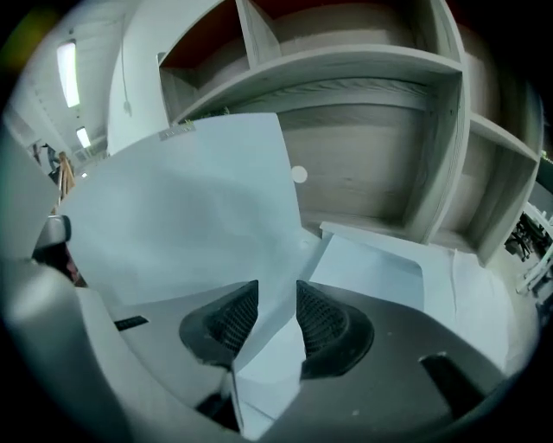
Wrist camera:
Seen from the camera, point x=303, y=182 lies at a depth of 35 cm.
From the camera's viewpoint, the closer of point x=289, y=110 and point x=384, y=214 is point x=289, y=110.
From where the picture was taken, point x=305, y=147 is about 30 cm away.
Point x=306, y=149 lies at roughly 30 cm from the camera.
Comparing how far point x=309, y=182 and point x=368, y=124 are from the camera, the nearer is point x=368, y=124.
